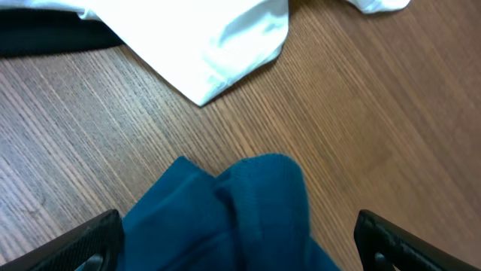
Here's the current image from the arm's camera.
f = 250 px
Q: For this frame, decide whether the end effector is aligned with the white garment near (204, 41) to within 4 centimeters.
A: No.
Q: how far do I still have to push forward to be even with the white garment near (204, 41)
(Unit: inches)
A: 2.7
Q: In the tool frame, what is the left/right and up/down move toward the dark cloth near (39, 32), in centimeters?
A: 10.6 to the left; 6.5 up
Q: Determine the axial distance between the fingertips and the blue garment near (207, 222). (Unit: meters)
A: 0.032
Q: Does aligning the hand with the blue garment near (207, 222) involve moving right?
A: No.
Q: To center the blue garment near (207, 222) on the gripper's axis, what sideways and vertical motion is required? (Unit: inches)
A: 0.7 to the left; 1.3 down
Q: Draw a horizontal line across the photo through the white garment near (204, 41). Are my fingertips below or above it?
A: Below.
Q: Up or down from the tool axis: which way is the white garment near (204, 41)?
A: up
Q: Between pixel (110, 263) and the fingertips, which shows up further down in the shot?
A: Pixel (110, 263).
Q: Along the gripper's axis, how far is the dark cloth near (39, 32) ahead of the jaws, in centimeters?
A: 6.8
